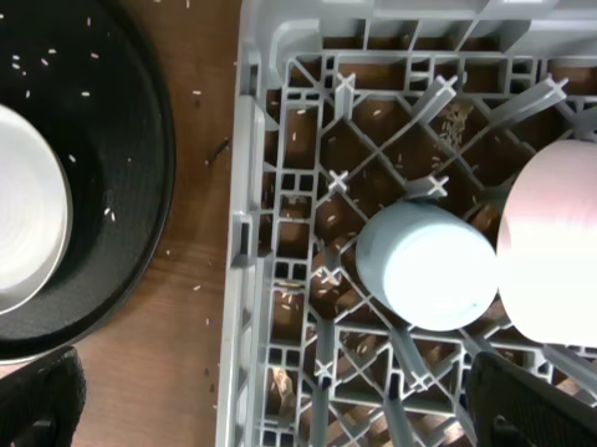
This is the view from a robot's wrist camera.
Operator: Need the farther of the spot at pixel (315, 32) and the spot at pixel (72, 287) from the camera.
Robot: I'd go with the spot at pixel (72, 287).
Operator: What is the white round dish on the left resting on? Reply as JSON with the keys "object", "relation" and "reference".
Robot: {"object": "white round dish", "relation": "on", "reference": "black round plate or tray"}
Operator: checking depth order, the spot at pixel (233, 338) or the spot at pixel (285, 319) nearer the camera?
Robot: The closer one is the spot at pixel (233, 338).
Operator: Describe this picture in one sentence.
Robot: A grey dish rack holding a light blue cup and a pink one sits on a brown wooden surface, next to a round black item with a white dish on it, with dark gripper parts at the lower corners.
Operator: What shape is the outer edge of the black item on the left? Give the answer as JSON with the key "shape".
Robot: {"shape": "round"}
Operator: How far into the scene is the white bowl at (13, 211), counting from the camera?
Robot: I'd estimate 13.4 in.
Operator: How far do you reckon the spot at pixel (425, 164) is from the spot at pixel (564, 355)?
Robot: It's about 6.2 in.
